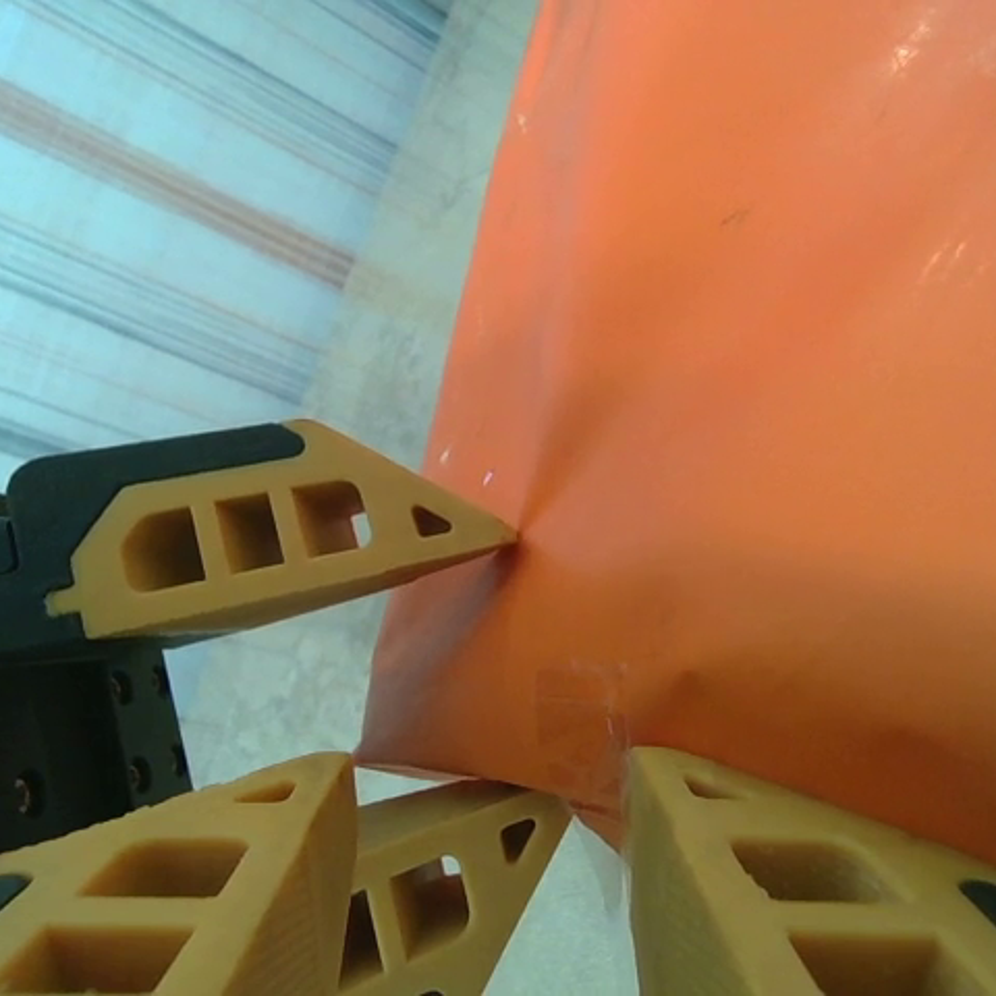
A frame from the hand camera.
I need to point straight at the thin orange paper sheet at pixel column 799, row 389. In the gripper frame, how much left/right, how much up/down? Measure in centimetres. 3.1 centimetres right; 4.5 centimetres up
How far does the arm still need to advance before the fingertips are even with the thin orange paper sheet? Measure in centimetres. roughly 1.0 centimetres
